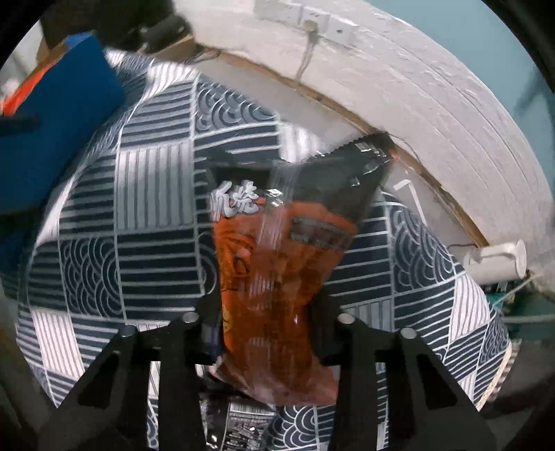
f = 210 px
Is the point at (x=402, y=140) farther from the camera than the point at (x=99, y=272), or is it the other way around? the point at (x=402, y=140)
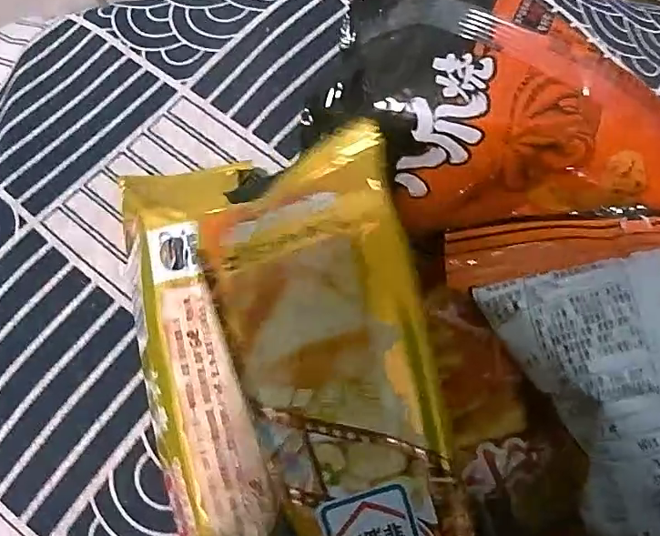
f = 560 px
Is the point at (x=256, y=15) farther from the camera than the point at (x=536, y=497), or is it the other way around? the point at (x=256, y=15)
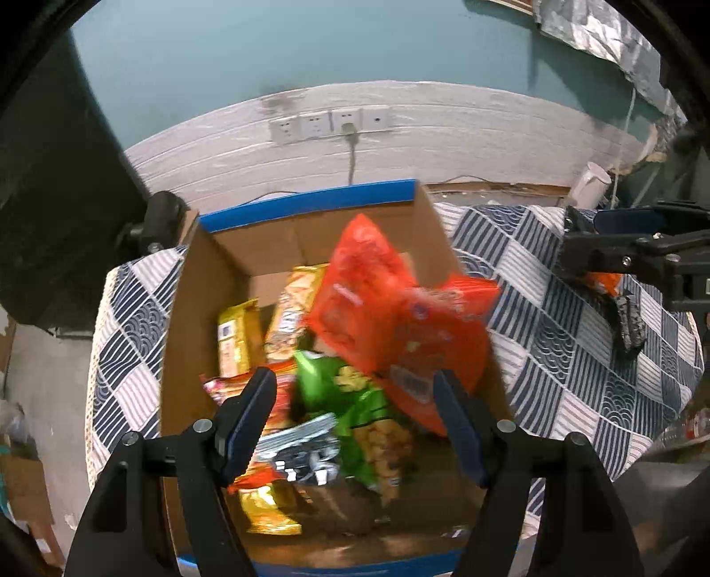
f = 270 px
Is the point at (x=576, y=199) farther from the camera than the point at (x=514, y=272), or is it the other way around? the point at (x=576, y=199)
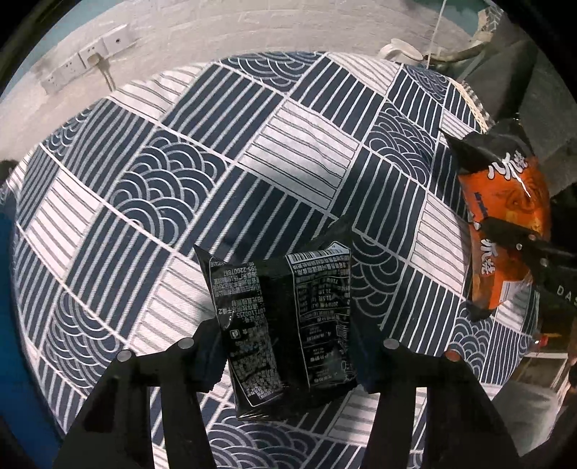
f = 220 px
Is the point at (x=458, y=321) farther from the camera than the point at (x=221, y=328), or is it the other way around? the point at (x=458, y=321)
